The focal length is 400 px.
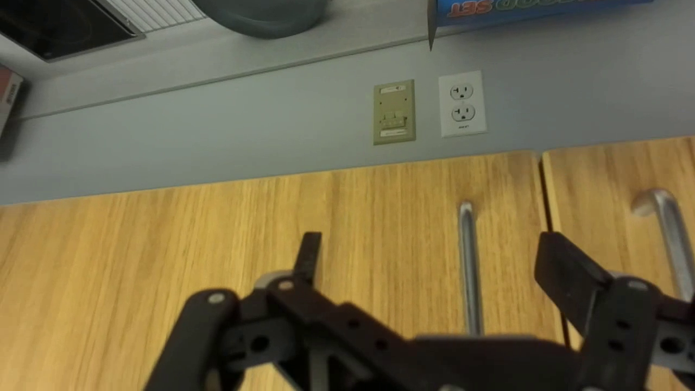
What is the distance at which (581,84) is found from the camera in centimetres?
58.6

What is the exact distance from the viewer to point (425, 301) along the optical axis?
0.204 m

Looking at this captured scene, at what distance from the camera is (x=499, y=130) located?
1.979 feet

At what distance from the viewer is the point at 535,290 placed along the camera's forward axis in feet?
0.639

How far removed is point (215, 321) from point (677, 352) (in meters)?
0.127

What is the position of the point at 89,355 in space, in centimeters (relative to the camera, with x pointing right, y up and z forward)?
(-16.4, -10.1, 25.2)

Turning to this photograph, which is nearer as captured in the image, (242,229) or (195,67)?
(242,229)

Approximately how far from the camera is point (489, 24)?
661 millimetres

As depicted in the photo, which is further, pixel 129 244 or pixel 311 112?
pixel 311 112

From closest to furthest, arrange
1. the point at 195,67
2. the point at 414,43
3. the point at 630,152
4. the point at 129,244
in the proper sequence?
the point at 630,152 → the point at 129,244 → the point at 414,43 → the point at 195,67

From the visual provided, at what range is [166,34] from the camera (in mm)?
863

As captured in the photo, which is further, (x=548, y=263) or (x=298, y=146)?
(x=298, y=146)

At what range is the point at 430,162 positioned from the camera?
0.228m

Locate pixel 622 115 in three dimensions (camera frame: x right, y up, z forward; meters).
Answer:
(0.379, 0.112, 0.552)

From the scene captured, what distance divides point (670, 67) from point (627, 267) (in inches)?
20.81

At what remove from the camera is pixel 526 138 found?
0.585m

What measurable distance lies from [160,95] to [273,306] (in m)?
0.902

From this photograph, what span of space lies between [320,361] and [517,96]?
611 millimetres

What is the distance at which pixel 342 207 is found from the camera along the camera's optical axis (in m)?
0.232

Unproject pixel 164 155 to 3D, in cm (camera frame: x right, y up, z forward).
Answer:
(-37.8, 8.3, 81.6)

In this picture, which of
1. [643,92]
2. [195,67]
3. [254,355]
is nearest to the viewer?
[254,355]

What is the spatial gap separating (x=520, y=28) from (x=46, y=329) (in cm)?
71.3

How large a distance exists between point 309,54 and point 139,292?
625mm
